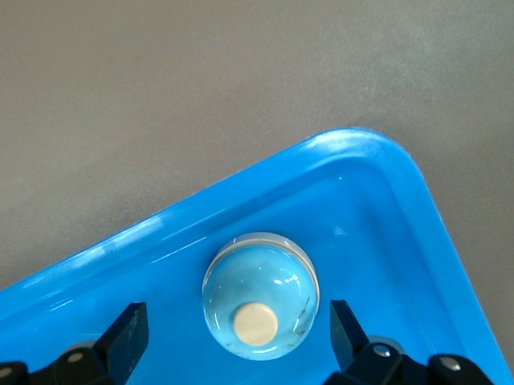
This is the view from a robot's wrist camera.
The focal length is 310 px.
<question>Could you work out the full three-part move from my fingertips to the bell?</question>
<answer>0.011 metres right; 0.015 metres up; 0.021 metres back</answer>
